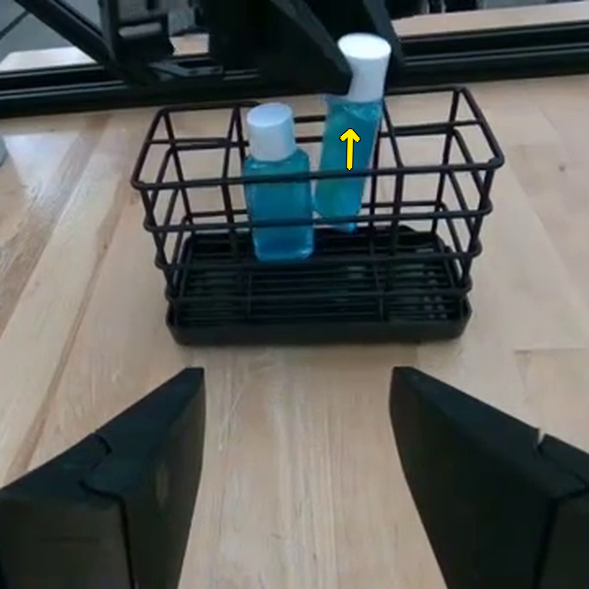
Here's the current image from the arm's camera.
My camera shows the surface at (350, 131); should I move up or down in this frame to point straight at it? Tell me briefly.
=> Should be up.
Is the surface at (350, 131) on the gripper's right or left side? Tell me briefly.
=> Right, no doubt.
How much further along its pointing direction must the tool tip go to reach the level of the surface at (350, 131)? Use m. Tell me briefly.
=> 0.144m in the pointing direction.
